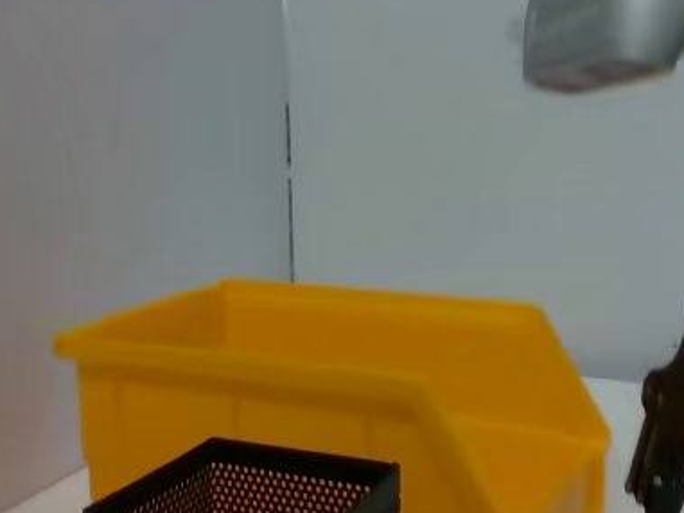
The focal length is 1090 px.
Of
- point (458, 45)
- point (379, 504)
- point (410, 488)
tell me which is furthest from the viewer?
point (458, 45)

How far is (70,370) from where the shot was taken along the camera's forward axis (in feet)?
2.11

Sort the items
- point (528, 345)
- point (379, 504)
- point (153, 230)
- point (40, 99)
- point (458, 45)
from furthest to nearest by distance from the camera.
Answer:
point (458, 45) → point (153, 230) → point (40, 99) → point (528, 345) → point (379, 504)

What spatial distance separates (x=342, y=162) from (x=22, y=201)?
13.56 inches

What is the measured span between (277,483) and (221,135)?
0.47 m

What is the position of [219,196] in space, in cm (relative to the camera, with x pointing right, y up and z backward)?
(-9.0, 4.4, -79.9)

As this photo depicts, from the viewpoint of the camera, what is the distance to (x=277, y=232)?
0.89 m

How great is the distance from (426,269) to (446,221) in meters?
0.04

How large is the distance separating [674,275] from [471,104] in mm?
199

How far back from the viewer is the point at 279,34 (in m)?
0.88

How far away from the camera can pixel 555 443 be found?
523 millimetres

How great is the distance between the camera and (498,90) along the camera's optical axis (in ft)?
2.76

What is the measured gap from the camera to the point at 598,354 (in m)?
0.85

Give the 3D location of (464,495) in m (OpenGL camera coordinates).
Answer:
(0.045, -0.088, -0.407)

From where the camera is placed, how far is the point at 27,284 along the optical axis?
1.990ft

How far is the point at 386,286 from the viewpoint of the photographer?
897mm

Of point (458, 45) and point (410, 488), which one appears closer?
point (410, 488)

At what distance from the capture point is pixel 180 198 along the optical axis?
74.9cm

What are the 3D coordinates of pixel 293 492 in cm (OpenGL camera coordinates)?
(-1.6, -7.8, -36.6)

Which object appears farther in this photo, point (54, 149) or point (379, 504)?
point (54, 149)

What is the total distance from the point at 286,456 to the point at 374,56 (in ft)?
1.81

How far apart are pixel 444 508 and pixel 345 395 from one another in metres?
0.06

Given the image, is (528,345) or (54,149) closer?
(528,345)
